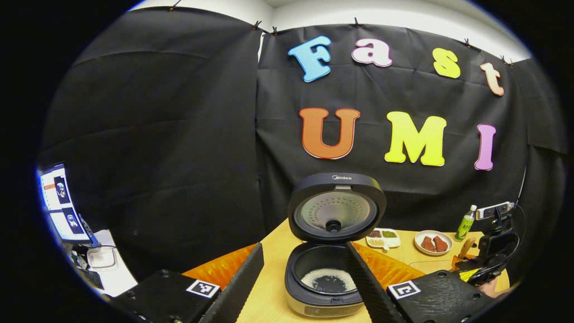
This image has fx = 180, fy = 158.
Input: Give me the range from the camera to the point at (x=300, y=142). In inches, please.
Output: 37.1in.
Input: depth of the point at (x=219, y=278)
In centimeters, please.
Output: 8.0cm.
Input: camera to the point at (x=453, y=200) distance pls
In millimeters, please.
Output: 615mm.
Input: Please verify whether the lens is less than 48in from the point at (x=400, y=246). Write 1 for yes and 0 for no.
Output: 1
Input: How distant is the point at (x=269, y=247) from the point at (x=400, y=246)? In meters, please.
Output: 0.520m.
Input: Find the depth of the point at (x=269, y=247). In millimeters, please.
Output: 601mm.
